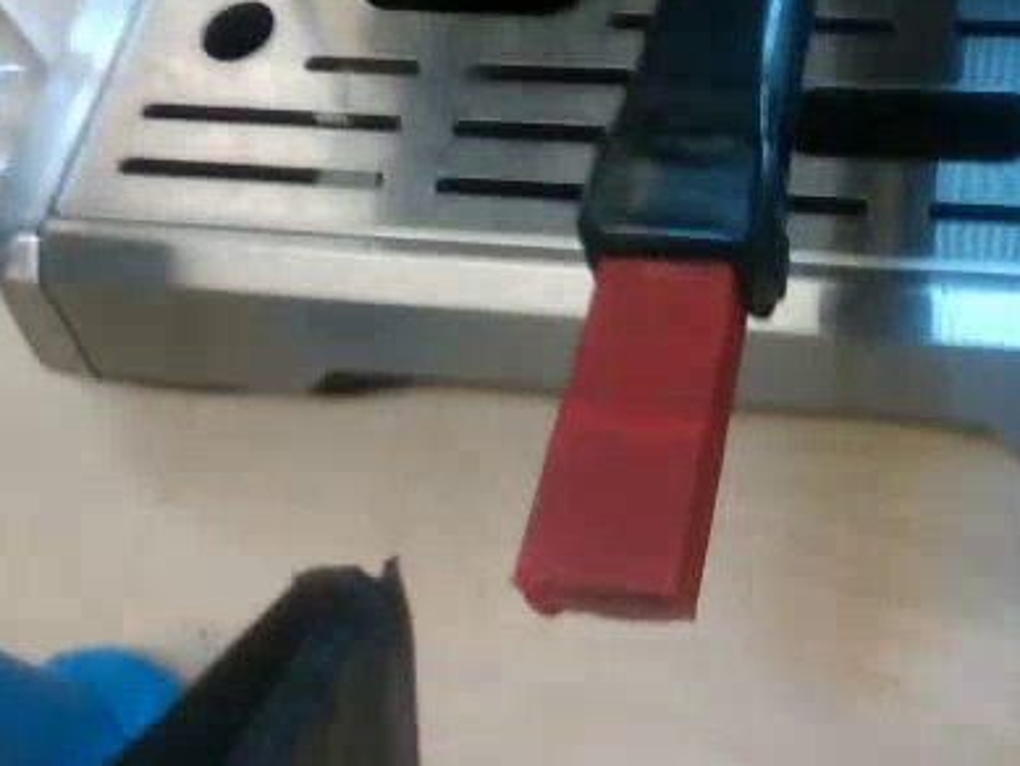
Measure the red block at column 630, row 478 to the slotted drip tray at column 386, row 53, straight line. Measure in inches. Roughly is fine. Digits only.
8

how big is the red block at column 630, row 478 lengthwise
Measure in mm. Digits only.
48

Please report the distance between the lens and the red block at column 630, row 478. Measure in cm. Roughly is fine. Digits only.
20

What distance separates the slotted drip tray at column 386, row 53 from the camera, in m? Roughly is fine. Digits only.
0.38

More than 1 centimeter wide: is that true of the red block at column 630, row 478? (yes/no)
yes

